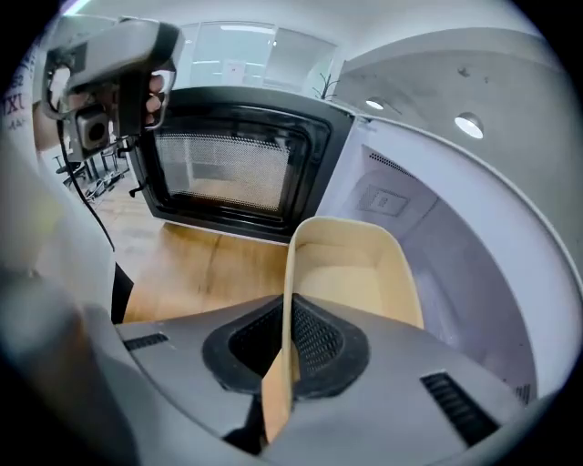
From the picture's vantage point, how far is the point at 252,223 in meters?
0.230

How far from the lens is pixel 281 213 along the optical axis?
22.8 cm

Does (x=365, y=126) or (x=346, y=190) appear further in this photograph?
(x=346, y=190)

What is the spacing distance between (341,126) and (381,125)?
1.68 inches

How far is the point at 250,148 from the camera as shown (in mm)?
158

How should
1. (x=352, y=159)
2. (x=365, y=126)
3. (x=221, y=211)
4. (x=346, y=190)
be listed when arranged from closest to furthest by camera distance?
1. (x=365, y=126)
2. (x=352, y=159)
3. (x=346, y=190)
4. (x=221, y=211)

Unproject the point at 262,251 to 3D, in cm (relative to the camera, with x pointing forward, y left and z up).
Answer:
(24.4, 5.4, -3.9)

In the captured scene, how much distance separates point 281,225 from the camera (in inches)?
9.26

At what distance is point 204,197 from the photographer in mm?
211

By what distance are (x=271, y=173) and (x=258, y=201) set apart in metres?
0.053

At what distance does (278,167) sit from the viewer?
0.176m

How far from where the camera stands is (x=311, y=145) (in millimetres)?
146

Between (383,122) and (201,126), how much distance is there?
0.681 ft

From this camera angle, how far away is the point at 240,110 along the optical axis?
0.391 feet

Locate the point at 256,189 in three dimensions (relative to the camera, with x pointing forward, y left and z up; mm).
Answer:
(202, 56, 62)

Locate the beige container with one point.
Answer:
(364, 265)

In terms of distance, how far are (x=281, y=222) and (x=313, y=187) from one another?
0.277 feet
